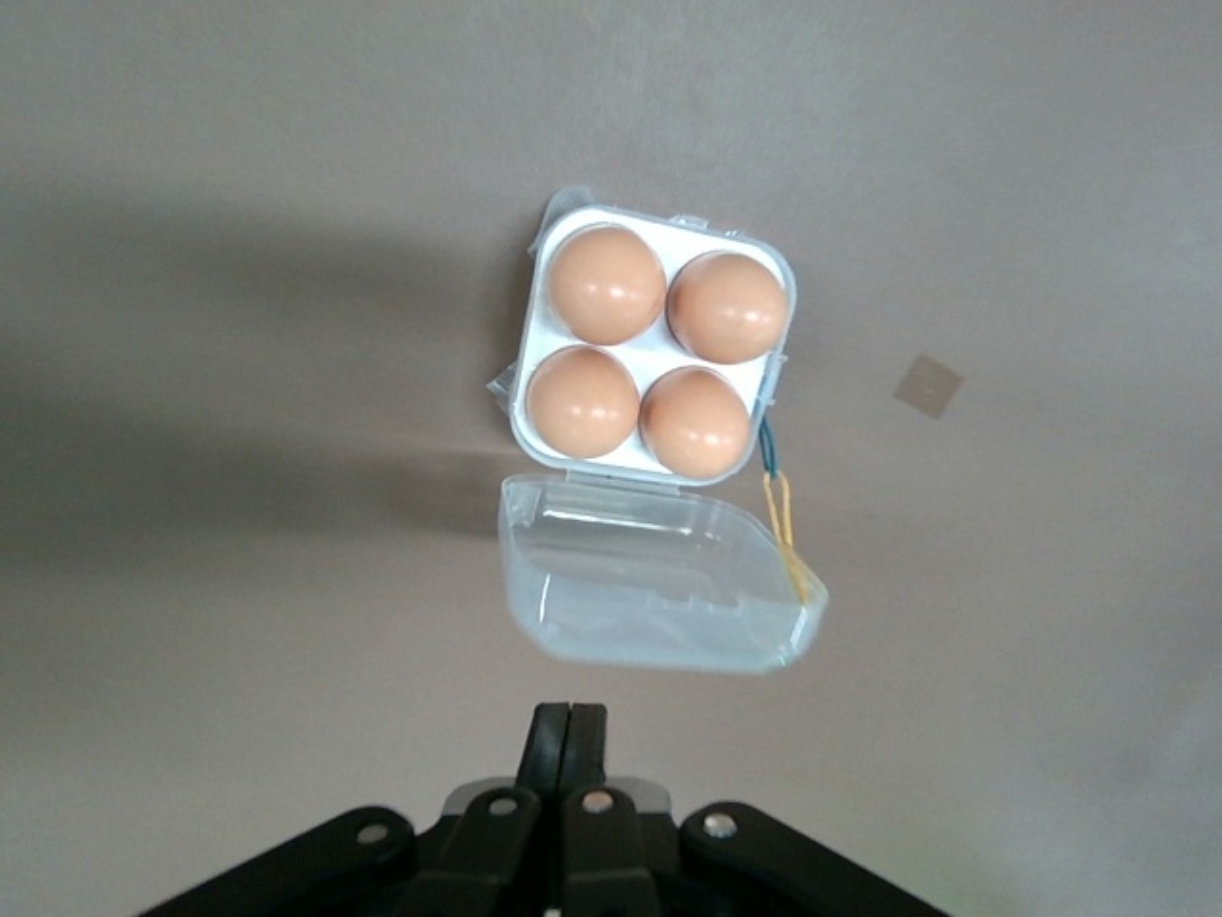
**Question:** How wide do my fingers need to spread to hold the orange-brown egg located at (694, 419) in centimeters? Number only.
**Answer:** 4.3

